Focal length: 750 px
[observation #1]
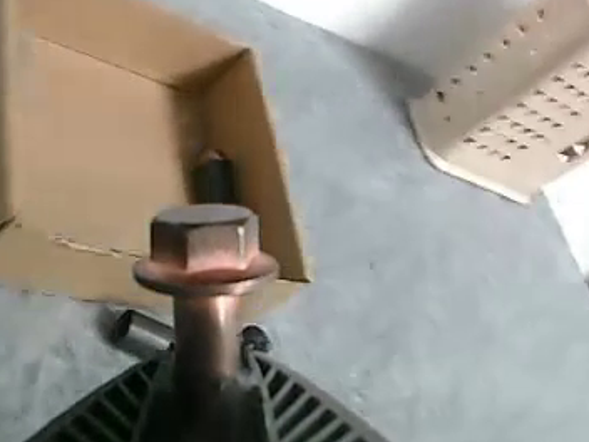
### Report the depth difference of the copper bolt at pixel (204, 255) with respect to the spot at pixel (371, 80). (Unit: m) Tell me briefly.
Approximately -0.521 m.

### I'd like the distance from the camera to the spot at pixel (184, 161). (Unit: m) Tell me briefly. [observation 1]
Roughly 0.425 m from the viewpoint.

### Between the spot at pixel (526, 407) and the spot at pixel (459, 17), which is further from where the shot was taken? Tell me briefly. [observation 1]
Farther: the spot at pixel (459, 17)

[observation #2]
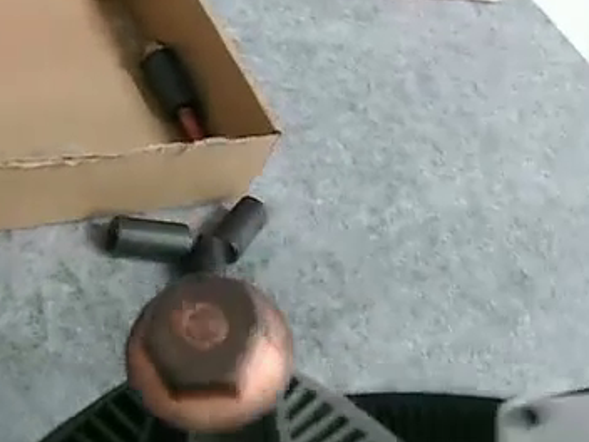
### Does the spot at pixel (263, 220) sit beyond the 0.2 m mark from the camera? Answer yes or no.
yes

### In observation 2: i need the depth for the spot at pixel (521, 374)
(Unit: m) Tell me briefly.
0.356 m, roughly.

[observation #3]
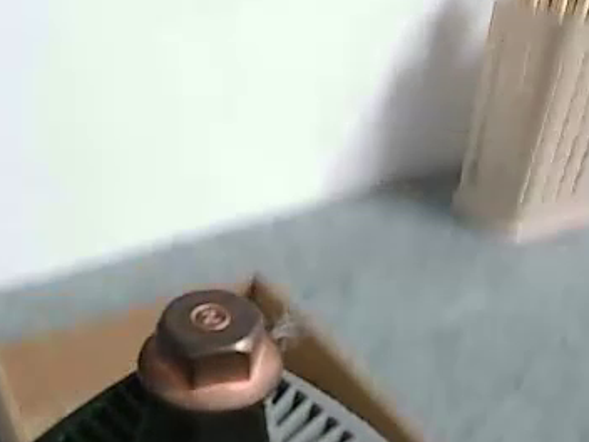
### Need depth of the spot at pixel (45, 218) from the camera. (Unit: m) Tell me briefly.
The spot at pixel (45, 218) sits about 0.462 m away.

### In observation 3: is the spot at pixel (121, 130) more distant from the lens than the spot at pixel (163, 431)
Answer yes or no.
yes

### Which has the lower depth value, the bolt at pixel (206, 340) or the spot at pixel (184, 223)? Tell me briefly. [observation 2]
The bolt at pixel (206, 340).

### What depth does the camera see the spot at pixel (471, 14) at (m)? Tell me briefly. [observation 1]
0.647 m from the camera.

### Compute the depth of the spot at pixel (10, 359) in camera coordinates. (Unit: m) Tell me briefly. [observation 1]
It's about 0.292 m away.

